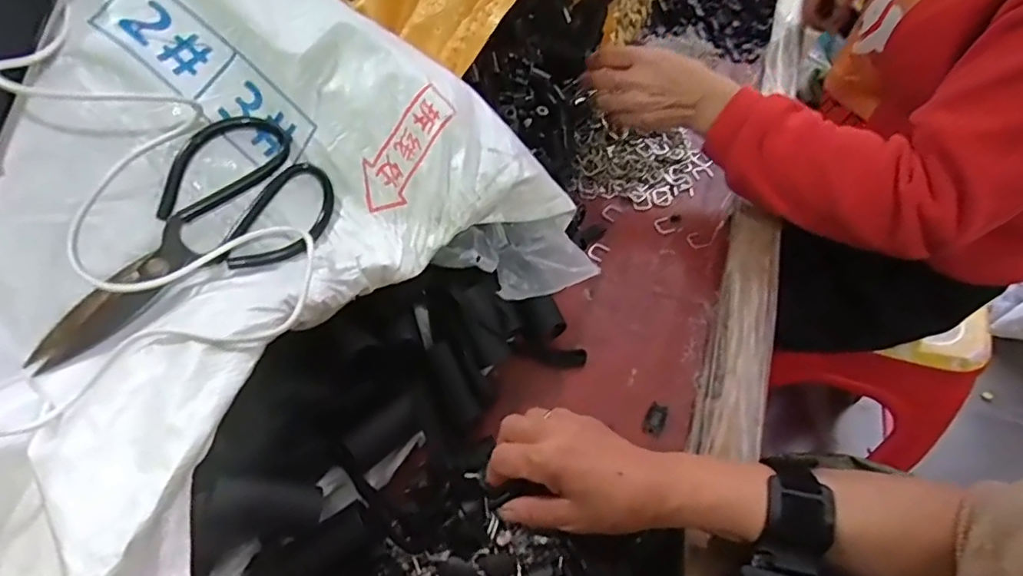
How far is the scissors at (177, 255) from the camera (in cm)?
37.1
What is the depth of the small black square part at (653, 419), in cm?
43.8
